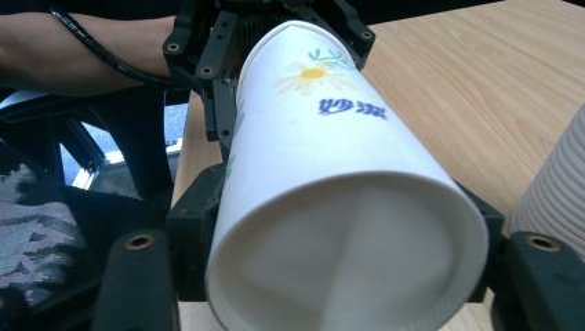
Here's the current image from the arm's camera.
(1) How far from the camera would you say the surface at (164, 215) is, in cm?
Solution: 35.2 cm.
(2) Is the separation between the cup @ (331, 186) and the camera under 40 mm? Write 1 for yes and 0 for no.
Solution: 0
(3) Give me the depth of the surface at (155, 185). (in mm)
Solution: 509 mm.
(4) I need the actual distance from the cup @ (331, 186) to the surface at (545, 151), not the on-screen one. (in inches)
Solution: 11.4 in.
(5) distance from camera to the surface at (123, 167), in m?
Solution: 1.334 m.
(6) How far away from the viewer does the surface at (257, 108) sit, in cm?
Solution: 8.3 cm.
